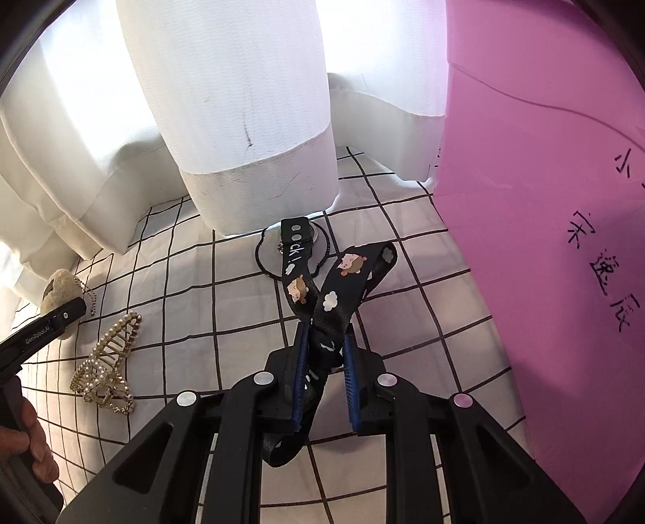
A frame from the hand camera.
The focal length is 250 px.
camera to the spot at 512,396 longer than camera to the spot at 410,239? Return a boolean. -> False
checking depth order, the black cartoon-print lanyard strap @ 335,298 or the spot at 152,245 nearer the camera? Reply in plain English. -> Looks like the black cartoon-print lanyard strap @ 335,298.
Guess how far the spot at 305,165 is from the lens. Reply in plain English. -> Its depth is about 17.0cm.
The spot at 451,167 is how far from the spot at 152,245? Reply in plain English. -> I'd say 28.1cm.
